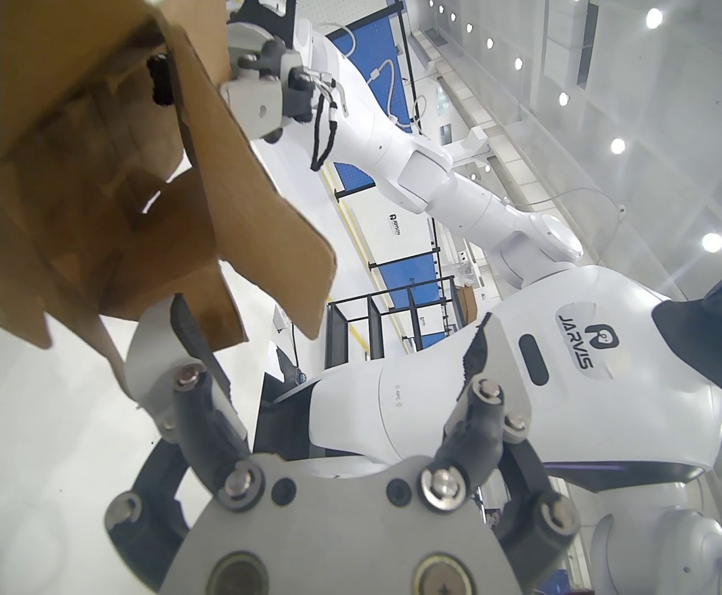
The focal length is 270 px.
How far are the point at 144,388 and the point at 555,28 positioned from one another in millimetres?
5565

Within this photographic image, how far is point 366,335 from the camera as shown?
3206 mm

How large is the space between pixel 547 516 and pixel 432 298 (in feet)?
12.93

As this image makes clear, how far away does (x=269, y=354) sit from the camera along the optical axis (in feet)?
2.83

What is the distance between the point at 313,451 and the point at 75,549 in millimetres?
467

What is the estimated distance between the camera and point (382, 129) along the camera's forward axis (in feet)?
1.11

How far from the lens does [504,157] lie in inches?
184.02

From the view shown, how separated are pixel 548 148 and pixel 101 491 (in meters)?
5.66

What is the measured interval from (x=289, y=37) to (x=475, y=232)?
396 millimetres

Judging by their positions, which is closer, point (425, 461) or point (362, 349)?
point (425, 461)

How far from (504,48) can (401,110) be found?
3.43 metres

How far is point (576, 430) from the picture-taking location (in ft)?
0.96

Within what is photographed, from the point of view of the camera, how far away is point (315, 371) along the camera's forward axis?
195.1 centimetres

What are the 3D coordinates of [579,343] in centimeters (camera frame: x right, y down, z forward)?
(27.6, 4.8, 30.6)

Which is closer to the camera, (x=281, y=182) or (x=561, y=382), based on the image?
(x=561, y=382)

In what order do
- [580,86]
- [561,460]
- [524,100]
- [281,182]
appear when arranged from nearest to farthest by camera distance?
[561,460]
[281,182]
[580,86]
[524,100]

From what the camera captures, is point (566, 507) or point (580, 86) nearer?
point (566, 507)

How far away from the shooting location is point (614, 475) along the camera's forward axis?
0.28 metres

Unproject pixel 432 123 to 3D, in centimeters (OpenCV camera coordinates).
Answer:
(170.6, -348.4, 512.1)

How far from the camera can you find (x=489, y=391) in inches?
3.25

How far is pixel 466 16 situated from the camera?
4.59m

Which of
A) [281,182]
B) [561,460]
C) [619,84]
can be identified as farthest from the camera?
[619,84]

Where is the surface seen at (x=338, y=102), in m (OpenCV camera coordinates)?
(-0.006, -0.185, 0.244)
